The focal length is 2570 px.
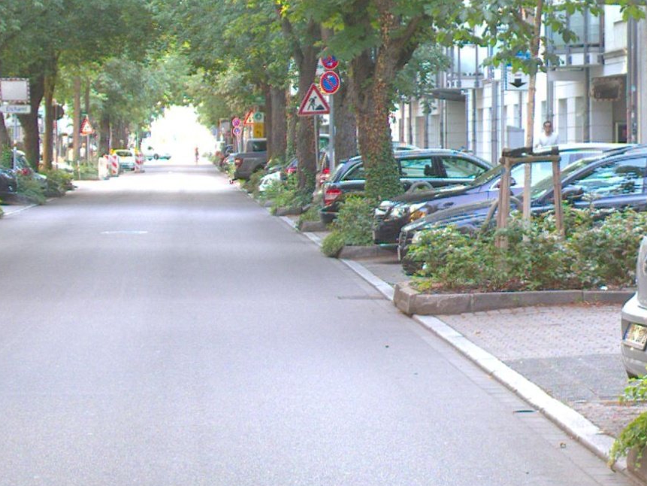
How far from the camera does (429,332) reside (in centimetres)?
2174

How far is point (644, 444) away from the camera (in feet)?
39.6

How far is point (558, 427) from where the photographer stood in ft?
47.6

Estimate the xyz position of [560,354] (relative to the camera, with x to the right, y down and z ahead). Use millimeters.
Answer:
(1765, 828, 19189)

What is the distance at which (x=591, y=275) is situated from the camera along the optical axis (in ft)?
79.7

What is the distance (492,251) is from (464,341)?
3.15 m

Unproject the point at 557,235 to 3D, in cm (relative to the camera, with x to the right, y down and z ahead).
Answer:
(219, -6, 2400)

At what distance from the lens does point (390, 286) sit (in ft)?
94.4

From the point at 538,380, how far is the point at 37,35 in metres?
60.6

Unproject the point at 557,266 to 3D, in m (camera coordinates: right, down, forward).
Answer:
(2.20, 0.22, 24.10)

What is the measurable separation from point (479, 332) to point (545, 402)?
547cm

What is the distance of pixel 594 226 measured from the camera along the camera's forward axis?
26.0 m

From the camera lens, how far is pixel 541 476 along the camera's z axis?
12.3m

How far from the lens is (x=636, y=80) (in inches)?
2180

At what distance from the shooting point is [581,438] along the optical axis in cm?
1408

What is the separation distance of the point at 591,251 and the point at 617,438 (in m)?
10.4

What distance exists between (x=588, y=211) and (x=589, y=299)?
247 centimetres
